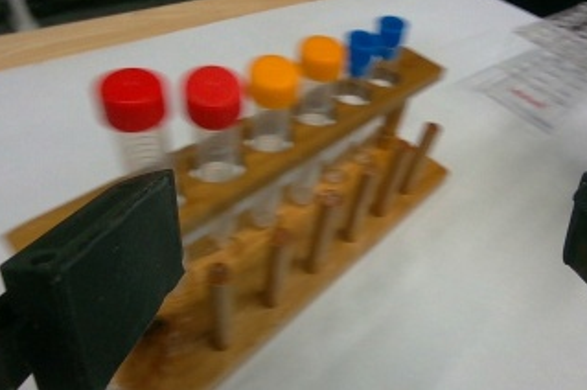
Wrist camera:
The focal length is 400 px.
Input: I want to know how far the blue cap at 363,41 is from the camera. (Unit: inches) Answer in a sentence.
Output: The camera sees the blue cap at 363,41 at a depth of 7.6 in.
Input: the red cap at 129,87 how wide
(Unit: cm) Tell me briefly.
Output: The red cap at 129,87 has a width of 1.6 cm.
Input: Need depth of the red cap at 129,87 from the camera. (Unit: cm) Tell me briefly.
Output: The red cap at 129,87 sits 11.4 cm from the camera.
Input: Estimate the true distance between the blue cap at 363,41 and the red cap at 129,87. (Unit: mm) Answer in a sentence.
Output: A string stretched from the blue cap at 363,41 to the red cap at 129,87 would measure 113 mm.
